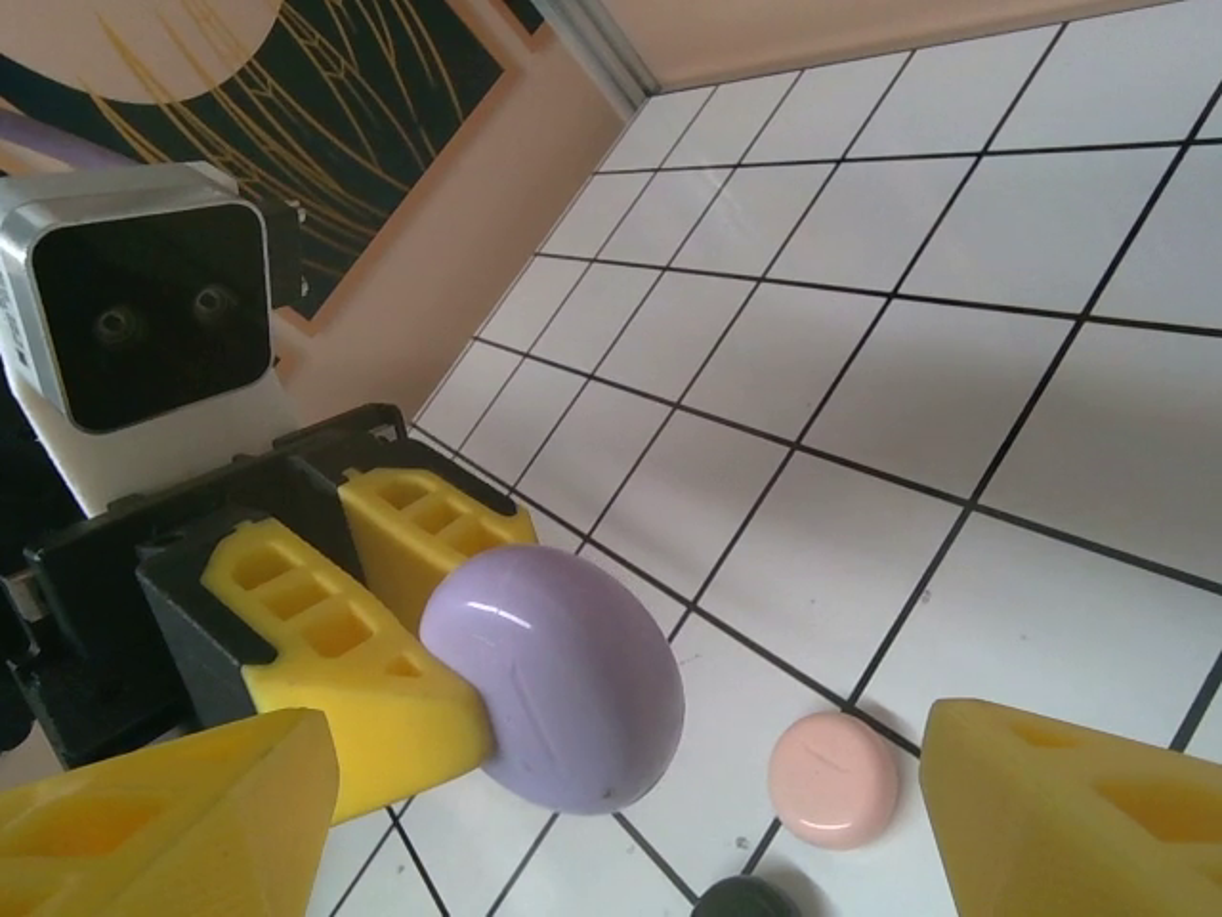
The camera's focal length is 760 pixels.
* **the pink case distance from viewpoint:** 277 millimetres
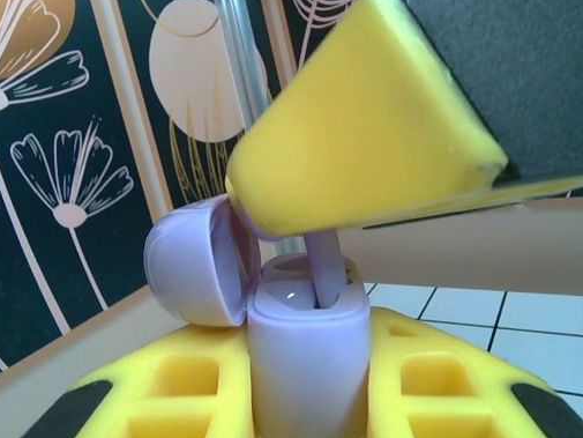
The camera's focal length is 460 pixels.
* **the lid distance from viewpoint:** 71 millimetres
